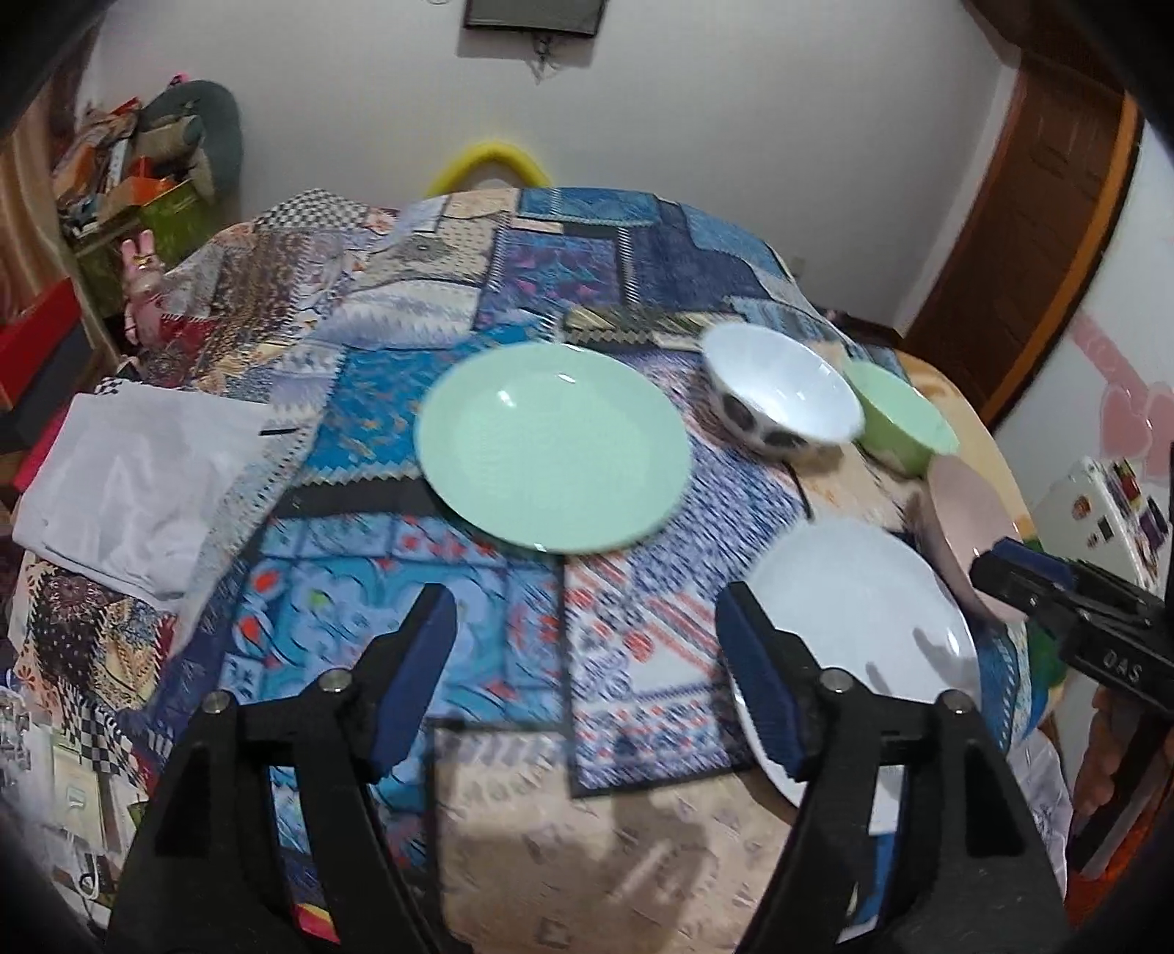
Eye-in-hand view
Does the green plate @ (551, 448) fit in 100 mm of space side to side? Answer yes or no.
No
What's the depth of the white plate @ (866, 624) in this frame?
228 mm
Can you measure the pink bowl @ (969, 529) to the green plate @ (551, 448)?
376 mm
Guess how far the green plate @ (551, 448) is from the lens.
299 mm
